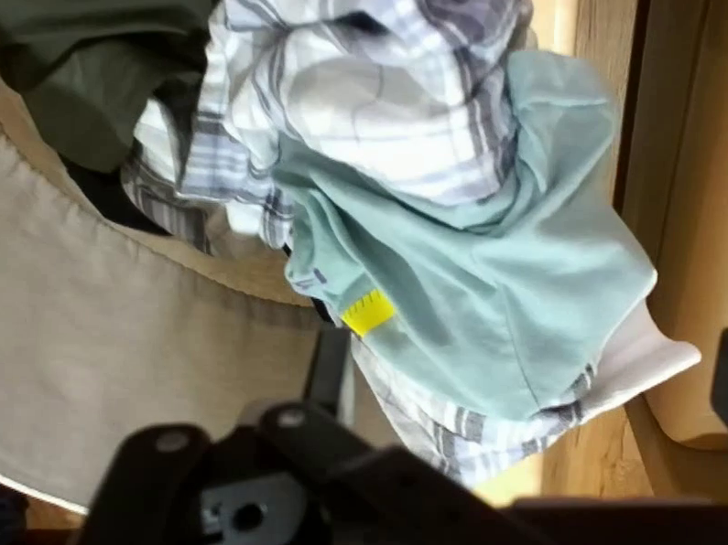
What's the range from the camera to the plaid garment at (x=380, y=102)?
=> 24.9 cm.
quick check: the spot at (x=284, y=497) or the dark green garment at (x=96, y=58) closer to cam?
=> The spot at (x=284, y=497).
Between the spot at (x=15, y=159) and the spot at (x=548, y=58), which is further from where the shot was taken?
=> The spot at (x=15, y=159).
The dark green garment at (x=96, y=58) and the teal garment at (x=481, y=266): distance?
=> 32.2 cm.
Estimate the distance from the camera to the teal garment at (x=481, y=266).
=> 26.6 cm.
